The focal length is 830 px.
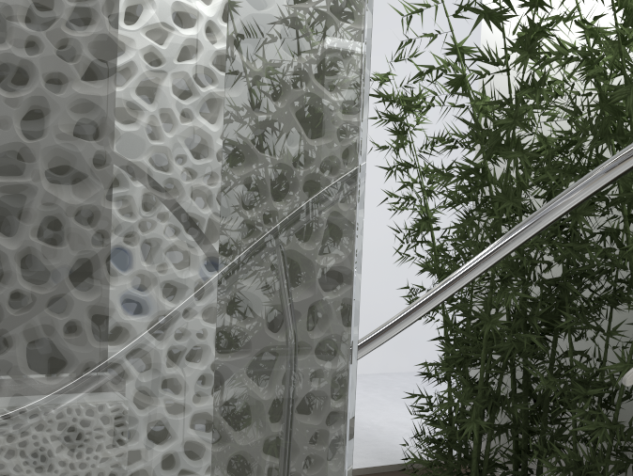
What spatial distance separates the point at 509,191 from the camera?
12.7 feet

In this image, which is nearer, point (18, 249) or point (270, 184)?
point (18, 249)

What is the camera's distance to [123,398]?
1462mm

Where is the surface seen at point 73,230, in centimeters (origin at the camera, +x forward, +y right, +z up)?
(142, -40, 1)

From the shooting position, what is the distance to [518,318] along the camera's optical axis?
169 inches

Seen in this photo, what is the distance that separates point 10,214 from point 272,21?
58 cm

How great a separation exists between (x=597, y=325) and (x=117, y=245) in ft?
10.5

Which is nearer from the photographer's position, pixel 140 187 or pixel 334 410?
pixel 140 187

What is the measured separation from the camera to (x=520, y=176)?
3.97 m

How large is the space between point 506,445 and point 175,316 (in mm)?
4602

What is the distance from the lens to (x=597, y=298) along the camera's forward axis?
415 cm

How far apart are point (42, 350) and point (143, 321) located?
0.56 feet

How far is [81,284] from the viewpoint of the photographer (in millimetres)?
1426

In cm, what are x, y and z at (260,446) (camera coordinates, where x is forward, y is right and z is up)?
(158, -11, -40)

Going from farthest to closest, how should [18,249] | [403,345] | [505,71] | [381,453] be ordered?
[403,345] → [381,453] → [505,71] → [18,249]

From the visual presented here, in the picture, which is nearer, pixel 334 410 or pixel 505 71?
pixel 334 410

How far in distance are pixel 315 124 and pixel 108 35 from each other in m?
0.41

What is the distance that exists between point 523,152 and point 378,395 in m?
5.01

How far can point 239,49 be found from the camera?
1546 millimetres

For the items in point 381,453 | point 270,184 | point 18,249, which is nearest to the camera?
point 18,249

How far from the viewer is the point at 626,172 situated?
2.12 m

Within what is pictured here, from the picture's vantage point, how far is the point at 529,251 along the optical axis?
169 inches

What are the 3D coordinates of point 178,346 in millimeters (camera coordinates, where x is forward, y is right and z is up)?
(1505, -246, -195)
